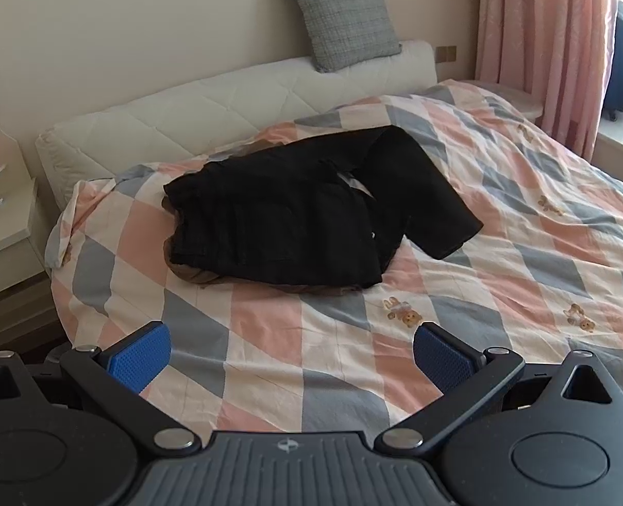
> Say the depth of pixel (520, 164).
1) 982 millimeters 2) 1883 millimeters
1
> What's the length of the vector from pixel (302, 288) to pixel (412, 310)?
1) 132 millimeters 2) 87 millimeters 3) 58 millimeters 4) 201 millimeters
4
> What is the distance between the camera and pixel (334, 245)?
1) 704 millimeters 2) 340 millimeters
1
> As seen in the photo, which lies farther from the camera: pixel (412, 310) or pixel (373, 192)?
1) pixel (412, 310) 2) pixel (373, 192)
2
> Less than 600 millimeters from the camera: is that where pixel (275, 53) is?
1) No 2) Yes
1
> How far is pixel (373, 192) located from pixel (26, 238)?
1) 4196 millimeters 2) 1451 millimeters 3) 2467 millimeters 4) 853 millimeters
4
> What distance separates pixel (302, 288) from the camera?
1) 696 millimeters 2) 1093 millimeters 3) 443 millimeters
1
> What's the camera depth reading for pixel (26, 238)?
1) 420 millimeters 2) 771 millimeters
2
